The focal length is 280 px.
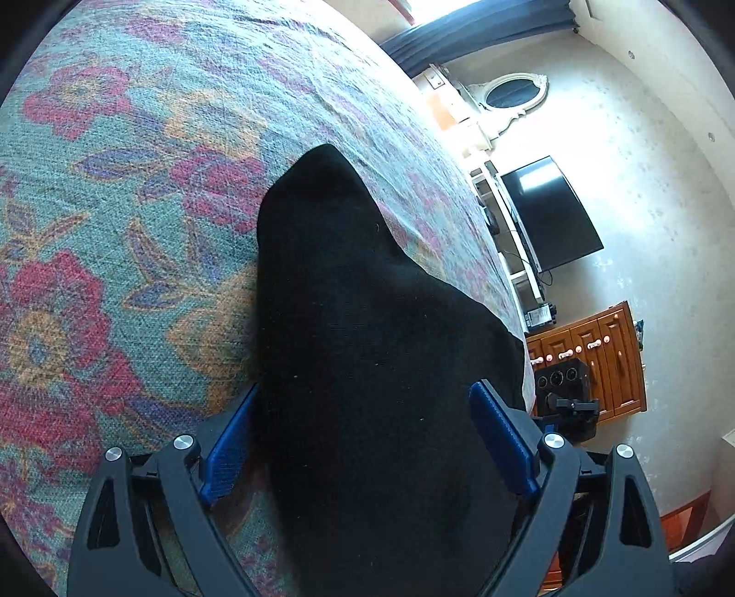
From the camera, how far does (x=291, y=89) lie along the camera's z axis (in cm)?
21.0

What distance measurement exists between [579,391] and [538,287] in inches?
60.87

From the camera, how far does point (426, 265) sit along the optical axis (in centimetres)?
30.8

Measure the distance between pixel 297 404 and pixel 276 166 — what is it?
14.5 centimetres

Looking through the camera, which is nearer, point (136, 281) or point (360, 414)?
point (136, 281)

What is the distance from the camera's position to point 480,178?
1864 millimetres

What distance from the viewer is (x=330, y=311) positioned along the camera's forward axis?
128 millimetres

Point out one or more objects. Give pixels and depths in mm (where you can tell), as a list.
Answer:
- mirror (510,97)
- black pants (368,331)
- TV (551,216): 1592 mm
- wooden cabinet (607,358): 1148 mm
- floral bedspread (115,207)

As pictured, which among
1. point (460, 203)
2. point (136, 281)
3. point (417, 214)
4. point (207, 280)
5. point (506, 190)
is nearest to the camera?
point (136, 281)

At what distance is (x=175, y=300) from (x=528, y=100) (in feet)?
10.246

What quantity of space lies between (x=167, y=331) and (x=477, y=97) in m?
3.235

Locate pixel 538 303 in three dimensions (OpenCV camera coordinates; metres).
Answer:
(1.142, -0.009, 1.632)

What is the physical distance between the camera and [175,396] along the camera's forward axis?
3.11 inches

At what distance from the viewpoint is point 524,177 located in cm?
176.0

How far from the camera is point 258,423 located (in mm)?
99

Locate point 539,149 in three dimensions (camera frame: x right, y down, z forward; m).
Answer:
(1.479, -1.342, 1.818)

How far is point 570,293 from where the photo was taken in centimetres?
166.4

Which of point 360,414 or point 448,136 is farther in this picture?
point 448,136
